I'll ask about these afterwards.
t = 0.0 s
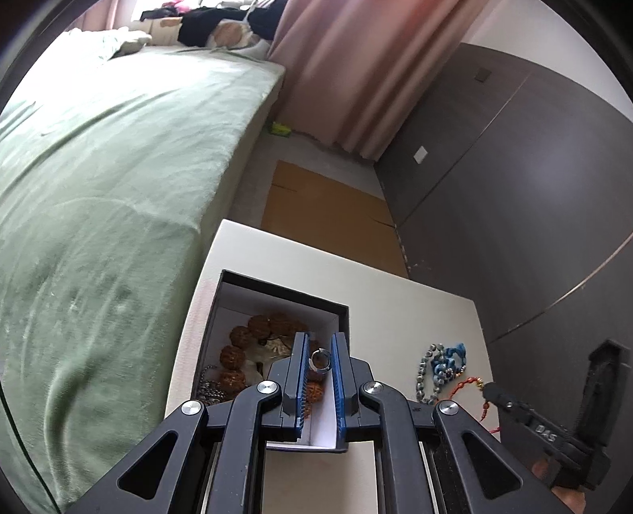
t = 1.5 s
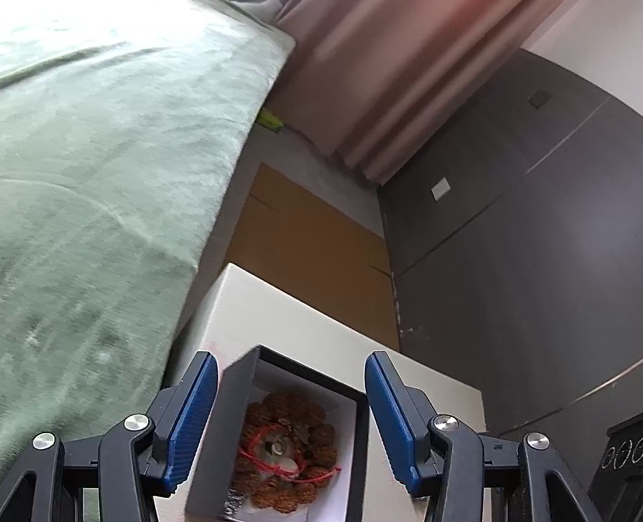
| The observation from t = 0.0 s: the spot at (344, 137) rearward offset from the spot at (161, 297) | 123 cm. |
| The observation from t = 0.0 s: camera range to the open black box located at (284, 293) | 18 cm. |
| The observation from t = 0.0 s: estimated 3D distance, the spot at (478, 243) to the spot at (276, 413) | 89 cm. |
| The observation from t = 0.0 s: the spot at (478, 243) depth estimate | 73 cm. |
